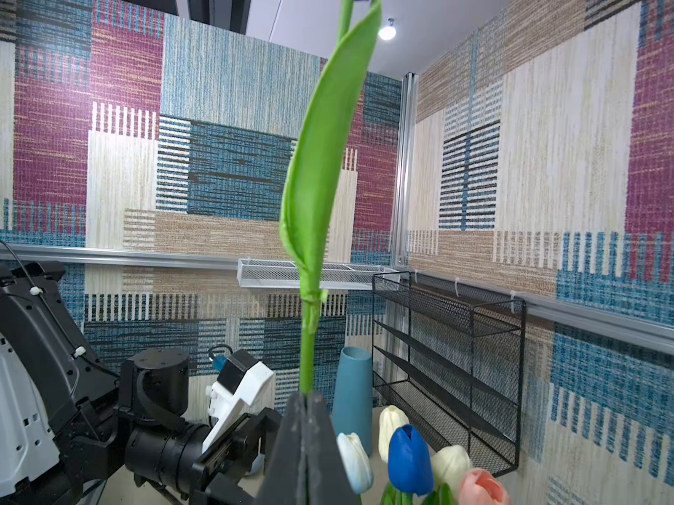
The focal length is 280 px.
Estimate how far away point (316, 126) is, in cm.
9.5
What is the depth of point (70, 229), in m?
0.64
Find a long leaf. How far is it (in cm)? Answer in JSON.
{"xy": [311, 184], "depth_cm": 9.8}
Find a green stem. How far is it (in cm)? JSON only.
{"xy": [311, 307], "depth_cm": 10.0}
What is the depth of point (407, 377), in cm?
82.0
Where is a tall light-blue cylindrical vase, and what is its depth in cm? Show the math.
Pixel: (353, 383)
Endpoints: (334, 400), (372, 400)
Size in the image = 372 - 334 = 38 px
Real size ~ 8.6 cm
Depth = focal length * real size / size in the image = 280 * 8.6 / 38 = 63.4 cm
